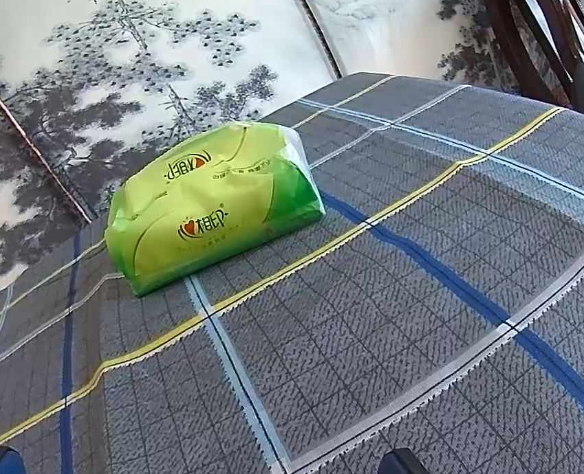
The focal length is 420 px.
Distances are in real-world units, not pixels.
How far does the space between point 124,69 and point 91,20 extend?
3.66 inches

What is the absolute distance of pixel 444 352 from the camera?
15.5cm

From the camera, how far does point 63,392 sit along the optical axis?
21.9cm

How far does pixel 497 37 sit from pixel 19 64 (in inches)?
35.61

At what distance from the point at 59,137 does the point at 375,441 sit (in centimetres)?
58.0

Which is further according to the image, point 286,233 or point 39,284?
point 39,284

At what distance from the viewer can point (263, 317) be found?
8.27 inches

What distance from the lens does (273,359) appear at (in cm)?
18.3

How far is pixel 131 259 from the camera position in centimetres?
25.2

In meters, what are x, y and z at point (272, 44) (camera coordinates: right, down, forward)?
(-0.017, -0.322, 0.657)

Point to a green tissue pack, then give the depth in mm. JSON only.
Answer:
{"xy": [215, 206], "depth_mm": 247}

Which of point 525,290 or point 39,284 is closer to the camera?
point 525,290

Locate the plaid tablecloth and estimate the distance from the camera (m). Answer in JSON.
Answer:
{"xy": [404, 343], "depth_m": 0.165}

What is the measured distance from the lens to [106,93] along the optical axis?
1.808 feet

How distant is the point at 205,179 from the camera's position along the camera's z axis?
0.851ft

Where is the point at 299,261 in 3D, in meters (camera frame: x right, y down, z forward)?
(0.004, 0.014, 0.238)

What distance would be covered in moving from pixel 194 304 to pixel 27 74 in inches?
18.80

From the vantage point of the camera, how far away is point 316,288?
0.213 meters

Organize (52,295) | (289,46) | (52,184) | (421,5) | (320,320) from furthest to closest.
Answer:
(421,5) > (289,46) > (52,184) > (52,295) > (320,320)
